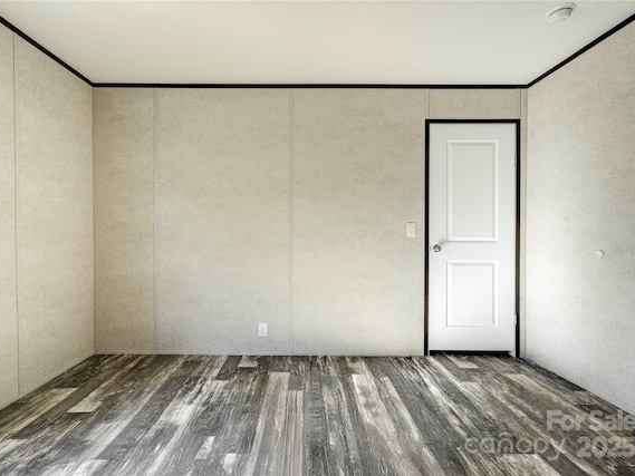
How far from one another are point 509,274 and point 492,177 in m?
0.92

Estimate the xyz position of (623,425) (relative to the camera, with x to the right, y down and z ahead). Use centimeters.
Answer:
(183, 112, 223)

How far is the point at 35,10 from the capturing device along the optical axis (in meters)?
2.21

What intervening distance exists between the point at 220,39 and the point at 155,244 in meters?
1.85

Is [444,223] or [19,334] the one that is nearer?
[19,334]

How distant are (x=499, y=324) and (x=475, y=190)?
4.21ft

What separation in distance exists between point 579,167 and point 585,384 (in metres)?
1.61

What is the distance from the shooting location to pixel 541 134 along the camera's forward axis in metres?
3.23

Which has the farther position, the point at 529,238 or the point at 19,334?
the point at 529,238

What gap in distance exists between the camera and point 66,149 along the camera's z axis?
2921mm

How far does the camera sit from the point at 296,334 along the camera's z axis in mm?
3342

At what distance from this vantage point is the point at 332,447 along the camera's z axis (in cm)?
192

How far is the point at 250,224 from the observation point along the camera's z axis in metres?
3.32

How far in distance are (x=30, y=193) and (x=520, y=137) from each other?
4.09 m

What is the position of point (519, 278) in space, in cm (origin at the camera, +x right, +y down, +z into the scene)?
(188, 38, 342)

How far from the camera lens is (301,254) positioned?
334 cm

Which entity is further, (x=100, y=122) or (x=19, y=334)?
(x=100, y=122)

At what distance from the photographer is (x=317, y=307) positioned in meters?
3.35

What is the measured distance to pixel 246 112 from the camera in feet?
10.9

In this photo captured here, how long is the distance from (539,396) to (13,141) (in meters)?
4.05

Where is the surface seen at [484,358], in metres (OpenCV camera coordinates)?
(1.53, 1.11, 3.36)
